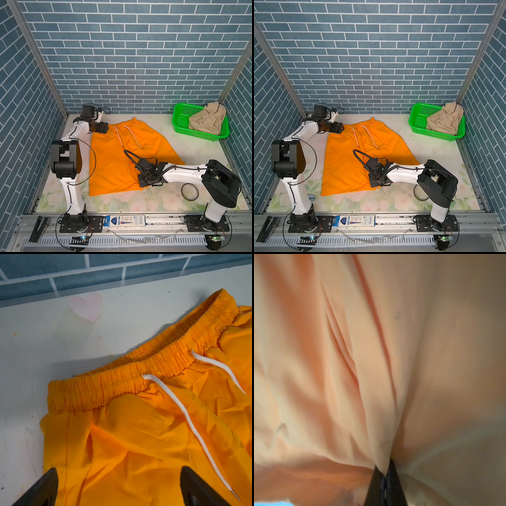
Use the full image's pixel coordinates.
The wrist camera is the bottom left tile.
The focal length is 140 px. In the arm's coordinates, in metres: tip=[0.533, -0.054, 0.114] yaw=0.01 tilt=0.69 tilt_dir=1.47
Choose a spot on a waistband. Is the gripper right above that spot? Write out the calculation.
Waistband: at (140, 372)
Going straight down, the gripper lands at: (111, 452)
Gap right in the picture ≈ 0.038 m
Gap up in the picture ≈ 0.095 m
Picture right, in the arm's axes = (cos(yaw), sin(yaw)) = (cos(0.01), sin(0.01)) = (1.000, 0.010)
Picture up, in the arm's axes = (-sin(yaw), cos(yaw)) = (-0.010, 1.000)
Move = gap right * picture right + gap up * picture up = 0.038 * (1.000, 0.010) + 0.095 * (-0.010, 1.000) = (0.037, 0.095) m
New position = tip + move = (0.533, -0.054) + (0.037, 0.095) = (0.570, 0.041) m
Length of the move = sqrt(0.037^2 + 0.095^2) = 0.102 m
Lined up (within 0.02 m)? 0.102 >= 0.02, so no
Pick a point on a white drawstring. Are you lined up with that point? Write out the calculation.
White drawstring: at (194, 430)
Going straight down, the gripper lands at: (111, 452)
Gap right in the picture ≈ 0.101 m
Gap up in the picture ≈ 0.022 m
Picture right, in the arm's axes = (cos(yaw), sin(yaw)) = (cos(0.01), sin(0.01)) = (1.000, 0.010)
Picture up, in the arm's axes = (-sin(yaw), cos(yaw)) = (-0.010, 1.000)
Move = gap right * picture right + gap up * picture up = 0.101 * (1.000, 0.010) + 0.022 * (-0.010, 1.000) = (0.101, 0.023) m
New position = tip + move = (0.533, -0.054) + (0.101, 0.023) = (0.634, -0.031) m
Length of the move = sqrt(0.101^2 + 0.023^2) = 0.104 m
Lined up (within 0.02 m)? 0.104 >= 0.02, so no
